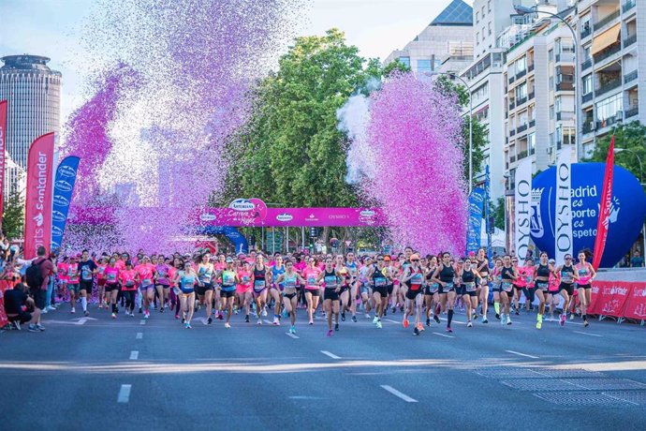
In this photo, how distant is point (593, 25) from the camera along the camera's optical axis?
68.4m

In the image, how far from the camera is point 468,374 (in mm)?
14984

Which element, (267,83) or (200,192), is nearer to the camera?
(200,192)

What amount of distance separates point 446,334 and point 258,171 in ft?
155

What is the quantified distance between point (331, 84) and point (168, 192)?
2234 cm

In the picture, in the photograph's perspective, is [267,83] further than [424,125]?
Yes

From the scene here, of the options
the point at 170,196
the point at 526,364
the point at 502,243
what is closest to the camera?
the point at 526,364

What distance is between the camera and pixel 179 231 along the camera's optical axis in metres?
46.0

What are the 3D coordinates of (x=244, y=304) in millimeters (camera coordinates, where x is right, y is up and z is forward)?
(-2083, -2383, 28688)

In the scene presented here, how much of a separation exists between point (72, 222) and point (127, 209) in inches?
126

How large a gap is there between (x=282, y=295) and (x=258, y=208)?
109 feet

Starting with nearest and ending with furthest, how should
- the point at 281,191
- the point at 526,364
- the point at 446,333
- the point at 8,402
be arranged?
the point at 8,402 → the point at 526,364 → the point at 446,333 → the point at 281,191

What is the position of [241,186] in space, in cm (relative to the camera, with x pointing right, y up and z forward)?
(-562, 196, 7388)

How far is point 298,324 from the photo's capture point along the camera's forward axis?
89.2 ft

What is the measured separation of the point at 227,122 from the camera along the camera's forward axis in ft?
146

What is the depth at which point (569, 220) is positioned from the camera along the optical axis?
111ft

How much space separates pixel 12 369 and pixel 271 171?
5434cm

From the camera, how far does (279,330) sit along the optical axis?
2481 centimetres

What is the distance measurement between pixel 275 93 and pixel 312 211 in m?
9.40

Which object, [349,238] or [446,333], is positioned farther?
[349,238]

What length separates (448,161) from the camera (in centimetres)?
5109

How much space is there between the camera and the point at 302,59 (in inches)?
2532

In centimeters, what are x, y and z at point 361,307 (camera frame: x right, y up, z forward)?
(135, -321, 3747)
